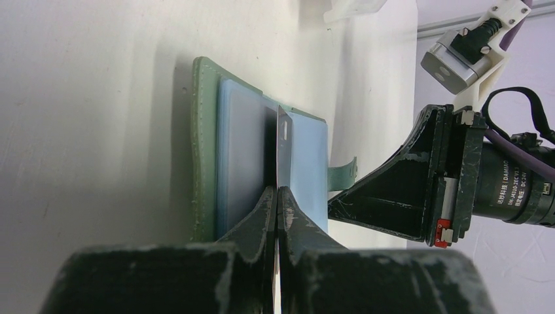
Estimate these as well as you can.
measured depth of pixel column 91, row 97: 0.094 m
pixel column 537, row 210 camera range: 0.185 m
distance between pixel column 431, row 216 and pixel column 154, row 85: 0.188 m
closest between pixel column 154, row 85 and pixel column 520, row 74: pixel column 154, row 85
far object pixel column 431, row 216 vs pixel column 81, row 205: pixel column 431, row 216
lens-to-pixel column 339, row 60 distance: 0.284 m
